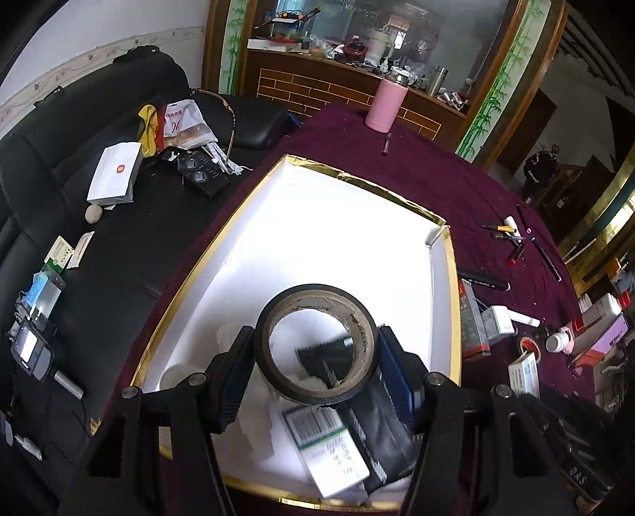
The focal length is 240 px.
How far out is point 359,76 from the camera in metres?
0.87

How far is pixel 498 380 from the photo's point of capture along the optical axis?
0.22 metres

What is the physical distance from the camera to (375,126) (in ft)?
1.71

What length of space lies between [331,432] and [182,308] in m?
0.13

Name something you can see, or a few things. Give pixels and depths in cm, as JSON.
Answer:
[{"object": "box", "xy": [206, 262], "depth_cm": 17.8}, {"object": "tape roll", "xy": [316, 343], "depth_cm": 19.0}]

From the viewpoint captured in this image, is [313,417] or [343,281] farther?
[343,281]

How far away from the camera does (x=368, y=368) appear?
0.10m

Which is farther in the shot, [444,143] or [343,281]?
[444,143]

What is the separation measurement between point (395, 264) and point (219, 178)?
0.69 metres

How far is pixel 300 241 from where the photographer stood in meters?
0.25

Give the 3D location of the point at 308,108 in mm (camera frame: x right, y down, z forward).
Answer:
(-40, -816, 1060)

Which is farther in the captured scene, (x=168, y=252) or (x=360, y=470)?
(x=168, y=252)

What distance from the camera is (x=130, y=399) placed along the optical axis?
5.5cm

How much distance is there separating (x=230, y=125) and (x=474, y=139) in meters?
1.34

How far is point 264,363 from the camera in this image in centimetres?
9.6

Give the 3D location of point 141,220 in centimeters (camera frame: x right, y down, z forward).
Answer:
(-54.6, -14.7, 60.6)

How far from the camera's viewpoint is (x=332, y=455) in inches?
4.68

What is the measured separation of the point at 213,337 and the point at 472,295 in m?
0.28
